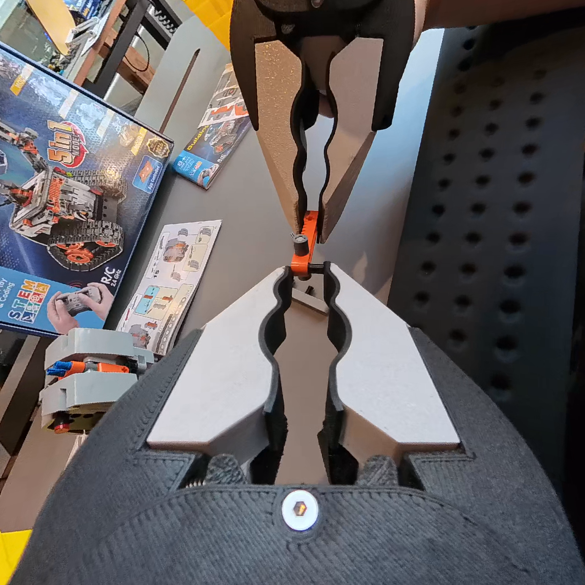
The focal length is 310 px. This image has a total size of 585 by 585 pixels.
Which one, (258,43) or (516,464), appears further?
(258,43)

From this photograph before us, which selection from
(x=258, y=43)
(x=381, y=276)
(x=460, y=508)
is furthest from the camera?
(x=381, y=276)

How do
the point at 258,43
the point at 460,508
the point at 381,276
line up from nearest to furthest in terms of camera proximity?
the point at 460,508, the point at 258,43, the point at 381,276

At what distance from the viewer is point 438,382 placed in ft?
0.244

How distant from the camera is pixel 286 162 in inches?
6.59

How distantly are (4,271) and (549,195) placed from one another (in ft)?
1.695

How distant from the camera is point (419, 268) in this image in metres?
0.201

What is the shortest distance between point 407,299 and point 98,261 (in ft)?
1.299

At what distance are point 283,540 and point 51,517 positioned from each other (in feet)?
0.136

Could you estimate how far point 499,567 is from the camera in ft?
0.136

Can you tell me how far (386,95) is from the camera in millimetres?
151

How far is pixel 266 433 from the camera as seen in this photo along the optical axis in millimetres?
73

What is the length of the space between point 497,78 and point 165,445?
300 millimetres

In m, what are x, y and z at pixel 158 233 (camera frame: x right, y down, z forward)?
(-0.196, -0.087, 0.466)

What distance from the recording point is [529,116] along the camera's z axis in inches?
7.68

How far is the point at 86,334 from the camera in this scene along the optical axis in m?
0.243

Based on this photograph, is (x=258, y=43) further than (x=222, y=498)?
Yes

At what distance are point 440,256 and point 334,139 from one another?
10.0 centimetres

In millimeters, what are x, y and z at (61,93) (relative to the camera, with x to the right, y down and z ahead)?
(-295, -256, 418)

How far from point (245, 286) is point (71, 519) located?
0.889 feet

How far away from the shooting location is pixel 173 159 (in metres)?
0.525

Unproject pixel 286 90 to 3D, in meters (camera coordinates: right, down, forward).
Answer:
(-0.002, -0.104, 0.161)
